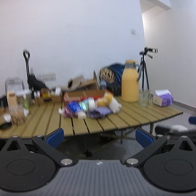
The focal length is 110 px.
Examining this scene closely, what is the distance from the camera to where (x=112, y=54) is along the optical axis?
1.502 metres

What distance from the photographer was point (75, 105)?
0.580 metres

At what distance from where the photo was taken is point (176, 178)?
35 mm

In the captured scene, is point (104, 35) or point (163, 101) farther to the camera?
point (104, 35)

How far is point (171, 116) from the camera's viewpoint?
0.525 m

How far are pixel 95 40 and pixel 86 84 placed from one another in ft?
2.460

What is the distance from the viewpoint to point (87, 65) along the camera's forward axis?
4.725 ft

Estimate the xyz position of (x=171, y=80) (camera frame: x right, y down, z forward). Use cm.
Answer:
(168.4, -40.9, 217.2)

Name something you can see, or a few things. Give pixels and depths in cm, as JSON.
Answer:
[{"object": "plush dog", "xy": [110, 102], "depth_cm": 60.6}]

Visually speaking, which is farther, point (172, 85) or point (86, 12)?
point (172, 85)

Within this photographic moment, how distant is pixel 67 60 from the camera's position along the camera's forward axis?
53.55 inches

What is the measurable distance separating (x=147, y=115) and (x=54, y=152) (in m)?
0.585

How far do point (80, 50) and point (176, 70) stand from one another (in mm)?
2061

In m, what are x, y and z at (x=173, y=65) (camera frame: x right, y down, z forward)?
(1.700, -0.757, 2.043)

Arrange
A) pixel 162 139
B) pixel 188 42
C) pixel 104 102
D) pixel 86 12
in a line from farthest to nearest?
pixel 188 42
pixel 86 12
pixel 104 102
pixel 162 139

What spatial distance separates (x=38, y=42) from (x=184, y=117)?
257.9cm

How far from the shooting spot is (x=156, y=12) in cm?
209.8

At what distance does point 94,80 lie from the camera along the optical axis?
1085 millimetres
